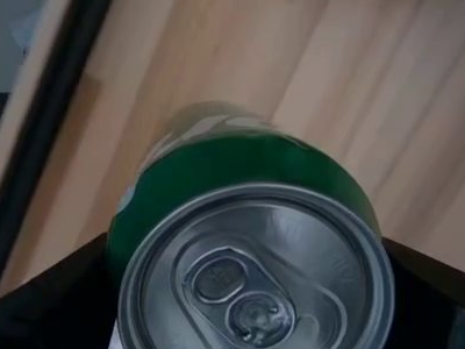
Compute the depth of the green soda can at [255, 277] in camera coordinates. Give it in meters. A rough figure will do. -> 0.08 m
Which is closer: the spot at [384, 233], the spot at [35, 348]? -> the spot at [35, 348]
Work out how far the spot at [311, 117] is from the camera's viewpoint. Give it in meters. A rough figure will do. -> 0.27 m
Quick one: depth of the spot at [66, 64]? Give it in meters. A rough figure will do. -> 0.24 m
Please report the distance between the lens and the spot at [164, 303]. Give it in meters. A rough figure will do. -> 0.08 m
